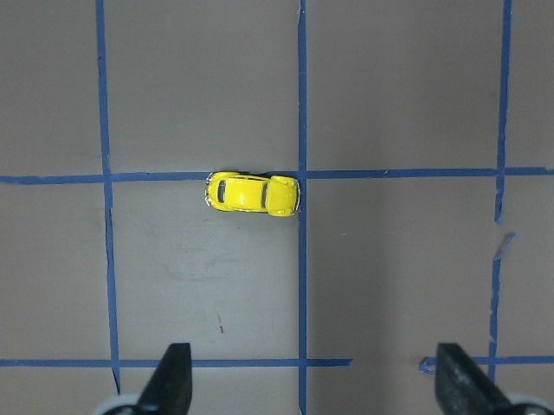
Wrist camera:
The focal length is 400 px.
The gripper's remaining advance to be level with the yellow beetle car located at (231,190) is 30.6 centimetres.
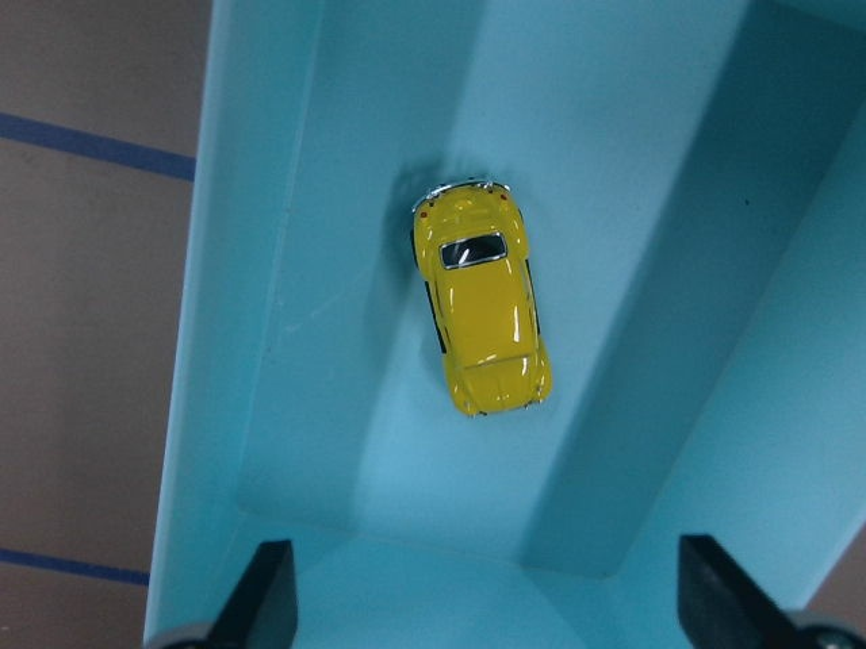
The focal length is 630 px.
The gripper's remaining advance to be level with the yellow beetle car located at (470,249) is 9.4 centimetres.
